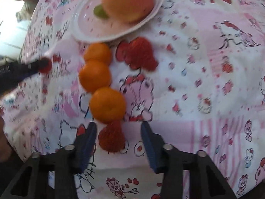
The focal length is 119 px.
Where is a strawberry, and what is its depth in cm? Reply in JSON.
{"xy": [111, 138], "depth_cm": 12.0}
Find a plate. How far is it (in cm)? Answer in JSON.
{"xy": [84, 29], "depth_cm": 21.4}
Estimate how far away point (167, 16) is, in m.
0.14
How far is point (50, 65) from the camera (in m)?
0.18
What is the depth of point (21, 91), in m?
0.26
